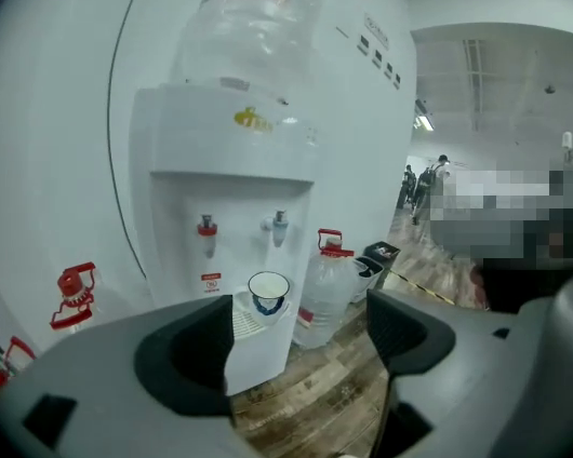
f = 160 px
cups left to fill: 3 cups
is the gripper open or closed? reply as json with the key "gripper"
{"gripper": "open"}
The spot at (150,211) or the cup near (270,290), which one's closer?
The spot at (150,211)
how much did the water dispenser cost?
can't tell from the photo
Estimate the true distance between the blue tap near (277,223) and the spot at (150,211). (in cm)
17.2 cm
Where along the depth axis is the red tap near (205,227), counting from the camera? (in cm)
19.5 cm
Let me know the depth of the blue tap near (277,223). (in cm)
25.1 cm
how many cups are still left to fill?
3 cups
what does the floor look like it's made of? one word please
wood
